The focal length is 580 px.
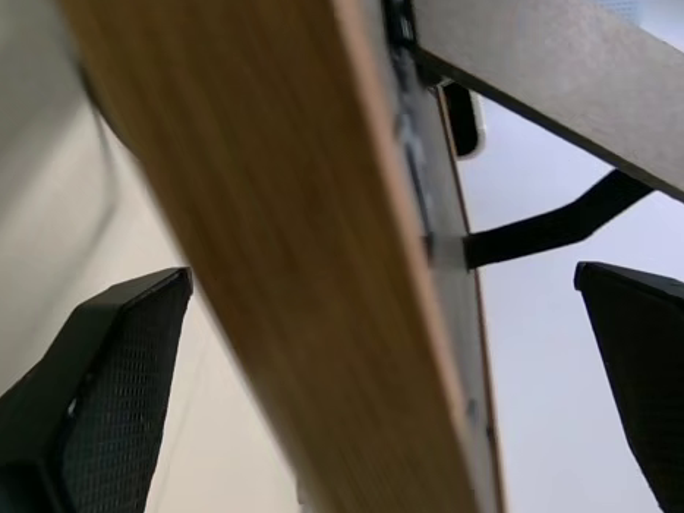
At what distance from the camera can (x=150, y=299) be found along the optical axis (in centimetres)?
8.0

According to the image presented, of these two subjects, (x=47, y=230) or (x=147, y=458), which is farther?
(x=47, y=230)

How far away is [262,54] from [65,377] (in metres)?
0.04

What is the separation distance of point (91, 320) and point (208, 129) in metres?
0.03

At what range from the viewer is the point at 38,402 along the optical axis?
0.202 ft

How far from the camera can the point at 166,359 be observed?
88 millimetres

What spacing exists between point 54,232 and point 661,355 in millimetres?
236

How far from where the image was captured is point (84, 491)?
0.06m

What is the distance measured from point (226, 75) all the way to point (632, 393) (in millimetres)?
75

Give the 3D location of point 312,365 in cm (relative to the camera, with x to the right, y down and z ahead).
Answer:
(-0.4, 1.5, 8.3)

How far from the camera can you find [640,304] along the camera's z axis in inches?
3.37

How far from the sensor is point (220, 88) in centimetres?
6.5

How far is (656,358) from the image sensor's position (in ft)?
0.27

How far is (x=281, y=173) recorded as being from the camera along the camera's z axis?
7.0 cm

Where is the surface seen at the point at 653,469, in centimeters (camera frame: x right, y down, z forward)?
(4.4, 3.0, 8.4)

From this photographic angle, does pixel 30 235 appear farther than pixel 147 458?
Yes

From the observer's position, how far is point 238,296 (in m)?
0.08

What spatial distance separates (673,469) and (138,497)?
71mm

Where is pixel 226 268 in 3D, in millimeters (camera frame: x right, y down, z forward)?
(-15, 2, 76)
